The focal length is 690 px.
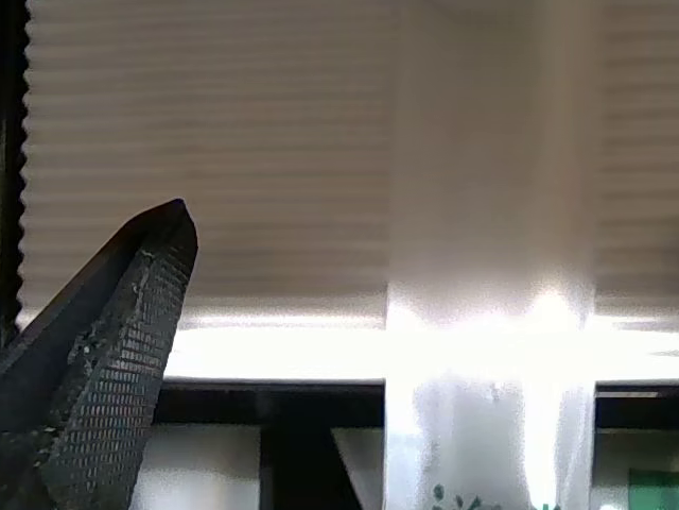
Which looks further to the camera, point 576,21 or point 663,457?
point 663,457

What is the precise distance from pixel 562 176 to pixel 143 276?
0.238 ft

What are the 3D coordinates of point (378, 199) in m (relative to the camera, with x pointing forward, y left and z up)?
(0.130, -0.007, 0.010)

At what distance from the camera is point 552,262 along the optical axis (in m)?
0.118

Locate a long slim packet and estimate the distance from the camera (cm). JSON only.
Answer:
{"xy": [490, 298], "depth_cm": 11.8}

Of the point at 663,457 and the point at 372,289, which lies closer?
the point at 372,289

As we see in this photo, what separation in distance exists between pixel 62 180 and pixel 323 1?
6.3 centimetres

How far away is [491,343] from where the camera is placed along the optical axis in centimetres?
11.7

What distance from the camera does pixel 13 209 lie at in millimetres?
143

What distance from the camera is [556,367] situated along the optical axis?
11.6cm

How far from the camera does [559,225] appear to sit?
11.9cm

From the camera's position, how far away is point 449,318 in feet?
0.392

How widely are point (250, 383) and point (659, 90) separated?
95 mm

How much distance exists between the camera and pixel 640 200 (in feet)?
0.410

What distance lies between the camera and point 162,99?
5.48 inches

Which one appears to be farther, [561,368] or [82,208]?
[82,208]

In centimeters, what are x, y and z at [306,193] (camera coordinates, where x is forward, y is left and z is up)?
(13.3, 0.6, 1.2)
